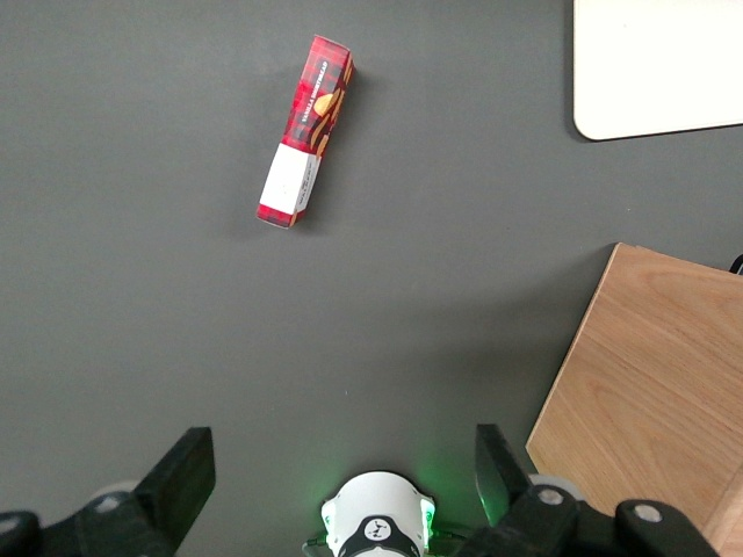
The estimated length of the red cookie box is 21.3 cm.
